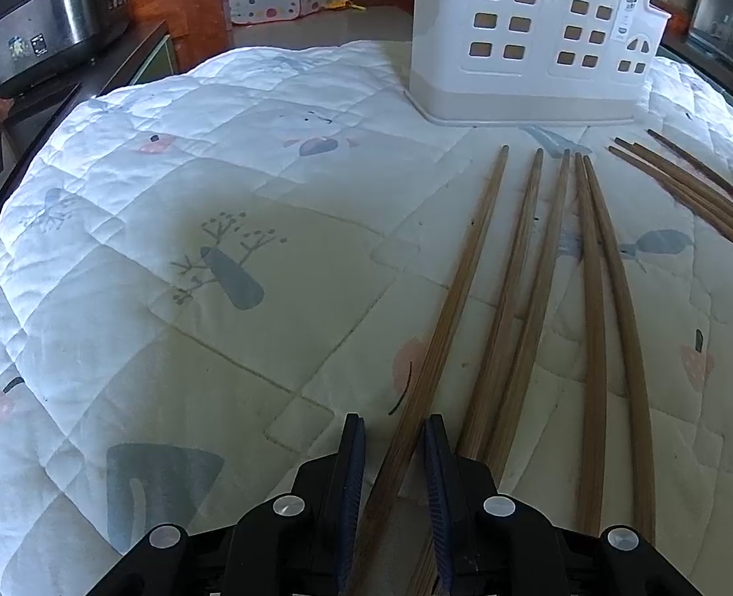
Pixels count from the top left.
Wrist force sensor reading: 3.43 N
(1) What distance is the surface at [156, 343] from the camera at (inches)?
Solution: 5.7 in.
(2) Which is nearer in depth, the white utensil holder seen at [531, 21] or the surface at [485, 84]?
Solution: The white utensil holder seen at [531, 21].
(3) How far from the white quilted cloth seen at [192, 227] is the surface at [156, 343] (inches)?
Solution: 2.6 in.
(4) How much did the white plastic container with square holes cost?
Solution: I can't tell its price from the photo.
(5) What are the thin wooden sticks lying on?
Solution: A white quilted cloth
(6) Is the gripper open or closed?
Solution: The gripper is open, with a gap between its two black jaws.
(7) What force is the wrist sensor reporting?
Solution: The wrist sensor is reporting 3.43 N.
